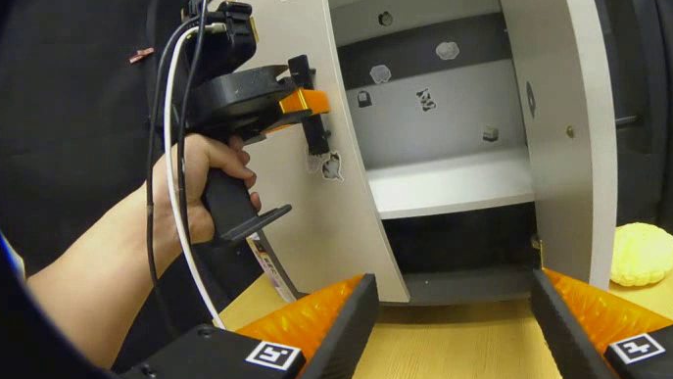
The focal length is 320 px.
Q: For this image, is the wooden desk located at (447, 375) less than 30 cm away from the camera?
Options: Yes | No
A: No
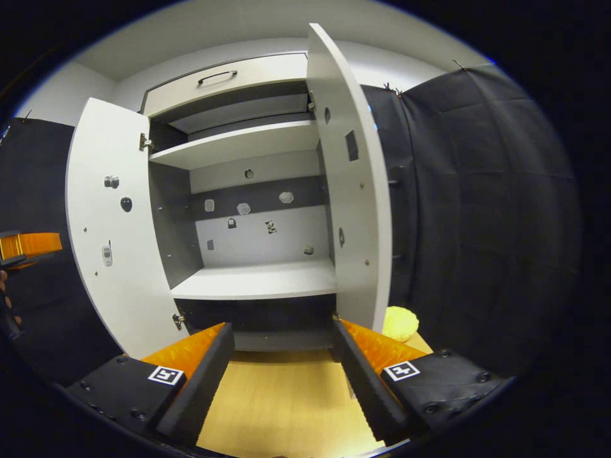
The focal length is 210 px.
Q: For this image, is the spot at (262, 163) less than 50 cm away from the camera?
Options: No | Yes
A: No
